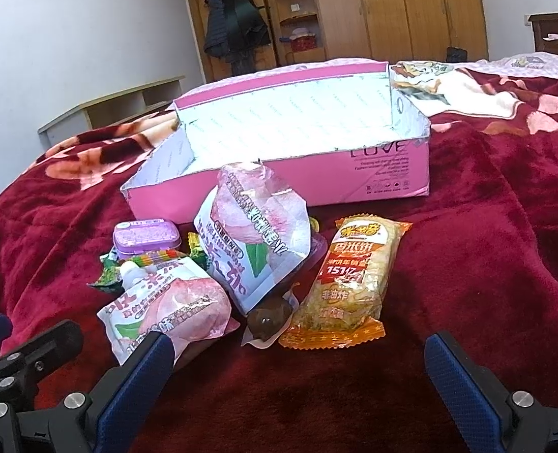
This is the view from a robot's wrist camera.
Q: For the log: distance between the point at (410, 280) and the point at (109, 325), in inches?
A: 6.9 inches.
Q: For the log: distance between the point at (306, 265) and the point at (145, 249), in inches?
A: 5.9 inches.
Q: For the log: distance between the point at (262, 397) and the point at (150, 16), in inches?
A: 127.4 inches.
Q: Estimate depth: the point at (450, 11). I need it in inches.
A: 82.7 inches.
